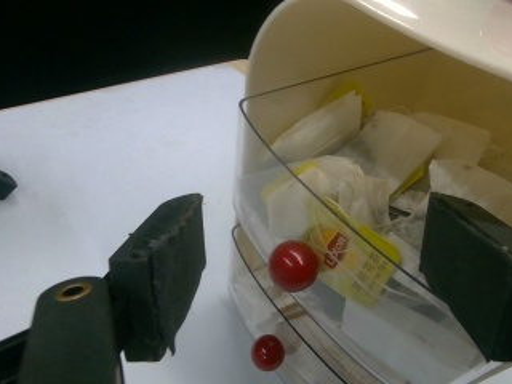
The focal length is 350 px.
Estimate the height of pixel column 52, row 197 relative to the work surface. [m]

around 0.000 m

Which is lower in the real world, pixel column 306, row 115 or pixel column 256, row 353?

pixel column 256, row 353

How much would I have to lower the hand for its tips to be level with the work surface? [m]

around 0.156 m

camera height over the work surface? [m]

around 0.237 m

